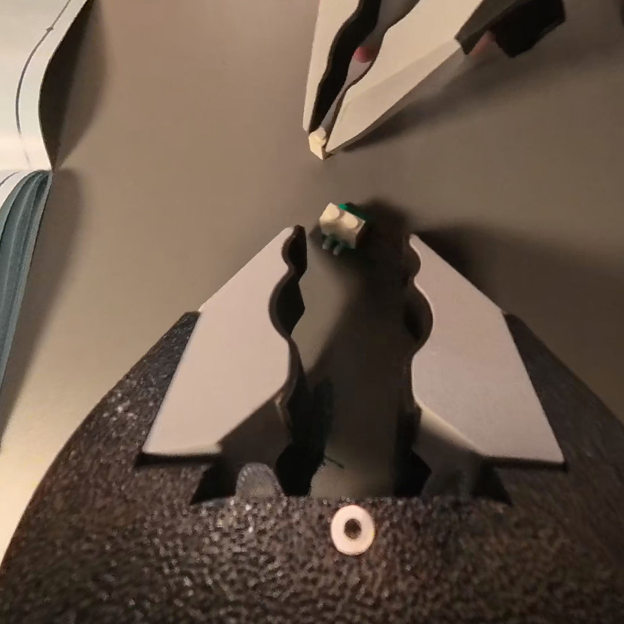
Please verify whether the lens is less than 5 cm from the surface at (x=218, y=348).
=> No.
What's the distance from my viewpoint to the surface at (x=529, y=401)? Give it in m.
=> 0.070 m.
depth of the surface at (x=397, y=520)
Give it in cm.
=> 5.3 cm.
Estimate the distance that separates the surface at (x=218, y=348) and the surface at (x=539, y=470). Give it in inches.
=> 2.6 in.
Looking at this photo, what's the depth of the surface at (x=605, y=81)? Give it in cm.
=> 15.8 cm.
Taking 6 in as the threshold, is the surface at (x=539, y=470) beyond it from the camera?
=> No.
